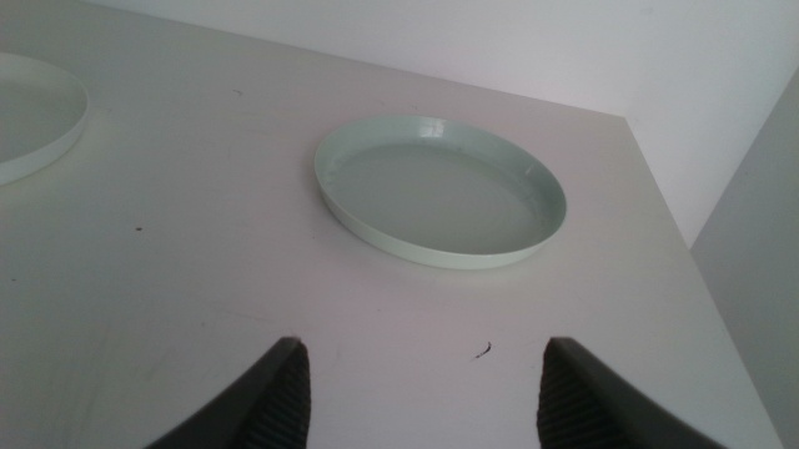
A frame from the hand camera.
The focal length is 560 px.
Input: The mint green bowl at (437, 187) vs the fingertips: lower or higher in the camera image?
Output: Higher
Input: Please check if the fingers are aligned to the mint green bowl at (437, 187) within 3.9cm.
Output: No
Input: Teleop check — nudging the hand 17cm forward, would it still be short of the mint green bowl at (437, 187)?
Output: Yes
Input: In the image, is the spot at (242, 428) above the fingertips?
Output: No
